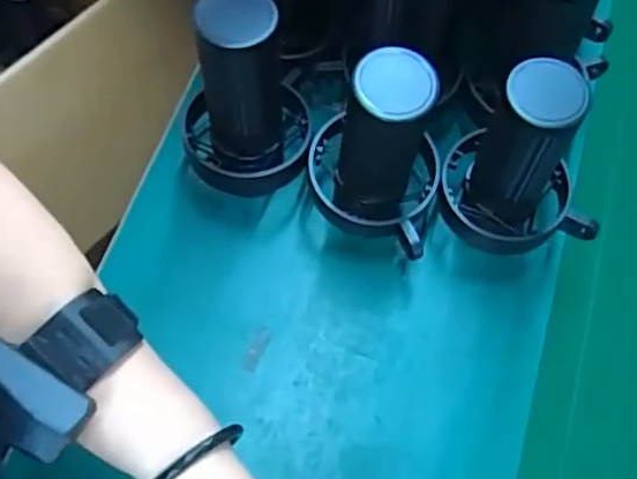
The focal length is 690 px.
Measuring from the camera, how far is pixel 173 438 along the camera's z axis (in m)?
0.325

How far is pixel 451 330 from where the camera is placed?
0.538 m

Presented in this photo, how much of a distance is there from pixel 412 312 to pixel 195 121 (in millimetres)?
228

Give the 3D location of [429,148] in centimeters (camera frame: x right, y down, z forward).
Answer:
(8.5, -6.9, 53.1)

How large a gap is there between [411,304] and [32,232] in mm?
310

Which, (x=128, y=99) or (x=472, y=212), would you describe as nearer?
(x=472, y=212)

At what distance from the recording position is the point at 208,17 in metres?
0.450

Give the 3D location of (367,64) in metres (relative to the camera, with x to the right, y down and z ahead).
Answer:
(0.031, -0.109, 0.441)

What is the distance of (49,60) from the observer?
29.26 inches

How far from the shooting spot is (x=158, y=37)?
711 mm

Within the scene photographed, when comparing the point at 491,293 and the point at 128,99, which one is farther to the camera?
the point at 128,99

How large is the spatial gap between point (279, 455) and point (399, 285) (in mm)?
164

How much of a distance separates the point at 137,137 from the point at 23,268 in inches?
18.99

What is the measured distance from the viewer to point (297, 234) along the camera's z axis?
0.567 meters

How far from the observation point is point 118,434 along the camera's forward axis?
0.321 meters

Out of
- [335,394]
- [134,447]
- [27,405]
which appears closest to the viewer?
[27,405]

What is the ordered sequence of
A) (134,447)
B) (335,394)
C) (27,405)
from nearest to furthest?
(27,405) < (134,447) < (335,394)

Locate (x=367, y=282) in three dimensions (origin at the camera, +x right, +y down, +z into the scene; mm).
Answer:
(40, 35, 557)

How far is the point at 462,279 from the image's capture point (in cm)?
56.1

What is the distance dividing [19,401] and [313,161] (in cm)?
30.9

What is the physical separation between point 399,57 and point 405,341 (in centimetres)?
21.7

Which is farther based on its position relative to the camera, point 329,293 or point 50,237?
point 329,293

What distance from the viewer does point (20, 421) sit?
0.910 ft
